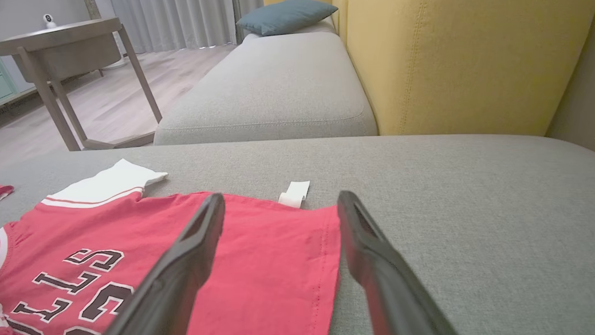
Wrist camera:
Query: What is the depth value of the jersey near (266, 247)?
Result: The camera's distance to the jersey near (266, 247) comes out to 26.5 cm.
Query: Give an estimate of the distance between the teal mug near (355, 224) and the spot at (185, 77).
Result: I don't see the teal mug anywhere in the frame.
